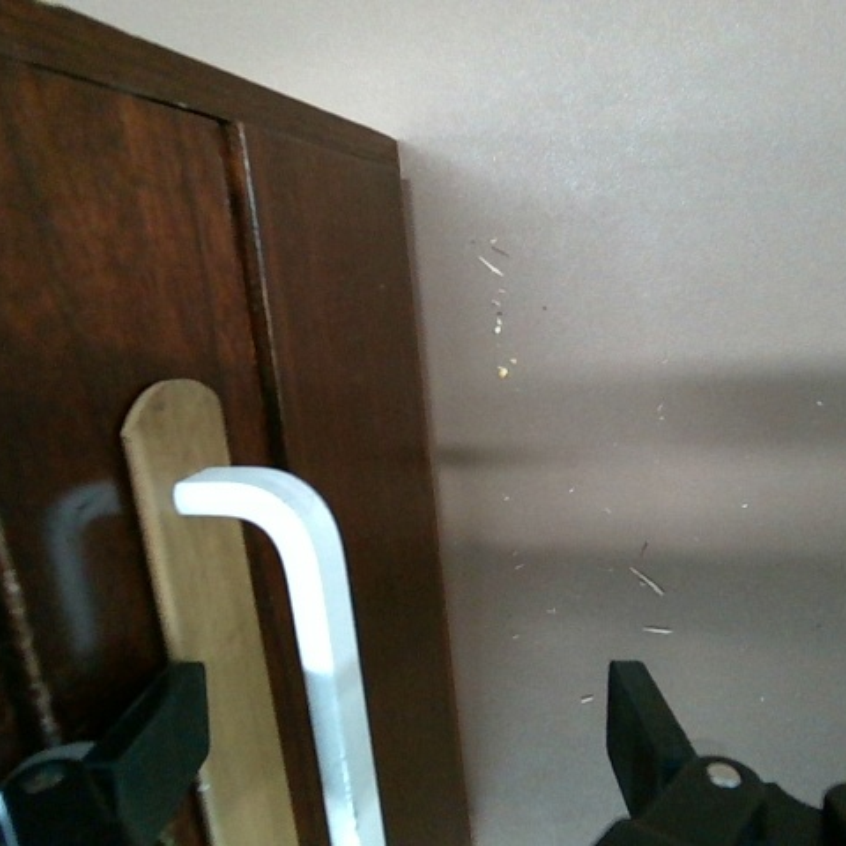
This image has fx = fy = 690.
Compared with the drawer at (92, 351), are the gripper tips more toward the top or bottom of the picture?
bottom
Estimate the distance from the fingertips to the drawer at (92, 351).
102 mm
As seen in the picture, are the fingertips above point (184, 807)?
yes
